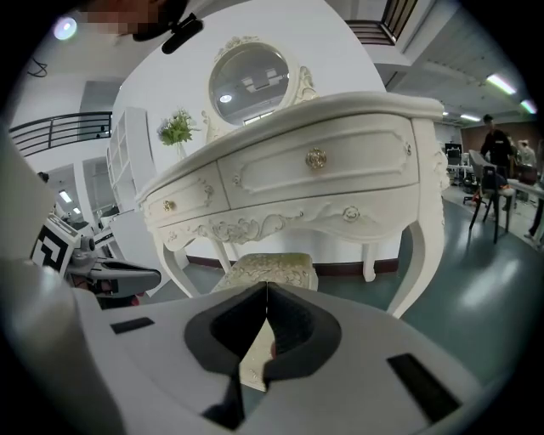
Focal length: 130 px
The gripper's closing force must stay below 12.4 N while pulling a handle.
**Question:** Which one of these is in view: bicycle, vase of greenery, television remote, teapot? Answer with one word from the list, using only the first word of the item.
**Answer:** Vase

**Question:** depth from camera for the point at (284, 253)
**Answer:** 16 inches

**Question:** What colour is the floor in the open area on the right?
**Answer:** The floor is a grey-green colour.

**Question:** Find the distance between the point at (335, 258) and the camera.
**Answer:** 27 inches

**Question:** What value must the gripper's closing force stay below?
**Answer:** 12.4 N

**Question:** Please identify which of the cushion at (273, 270) and the point at (203, 163) is nearest the camera.
**Answer:** The point at (203, 163)

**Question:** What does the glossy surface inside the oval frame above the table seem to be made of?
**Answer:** Mirror glass

